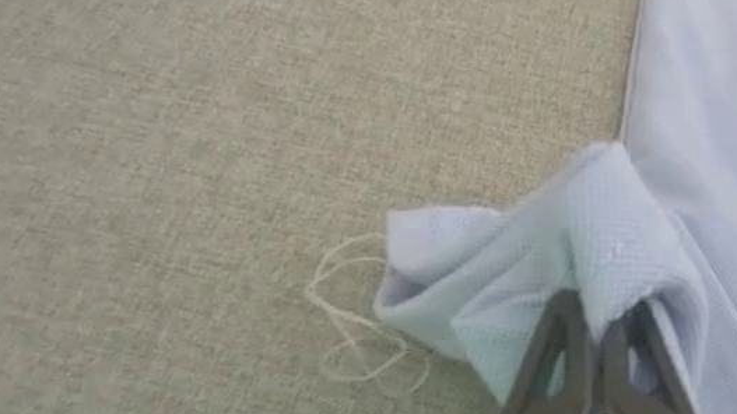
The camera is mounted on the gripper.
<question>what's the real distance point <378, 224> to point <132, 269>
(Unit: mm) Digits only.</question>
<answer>54</answer>
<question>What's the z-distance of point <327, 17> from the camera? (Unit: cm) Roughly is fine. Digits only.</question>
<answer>21</answer>
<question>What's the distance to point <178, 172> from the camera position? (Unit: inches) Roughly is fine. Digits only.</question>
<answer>7</answer>
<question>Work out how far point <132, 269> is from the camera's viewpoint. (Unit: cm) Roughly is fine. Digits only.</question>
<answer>17</answer>
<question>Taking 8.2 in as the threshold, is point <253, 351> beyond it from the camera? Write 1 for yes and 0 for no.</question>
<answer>0</answer>
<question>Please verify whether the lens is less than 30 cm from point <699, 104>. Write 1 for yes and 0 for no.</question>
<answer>1</answer>
